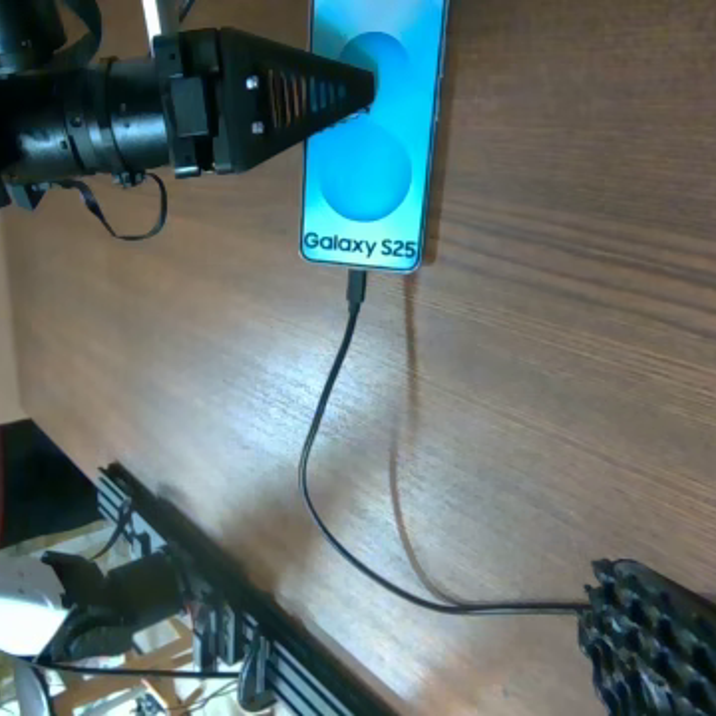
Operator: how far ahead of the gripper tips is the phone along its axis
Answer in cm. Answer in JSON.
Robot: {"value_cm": 30.6}
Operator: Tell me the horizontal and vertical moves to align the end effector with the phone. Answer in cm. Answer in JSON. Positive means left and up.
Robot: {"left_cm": -4.8, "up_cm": 2.2}
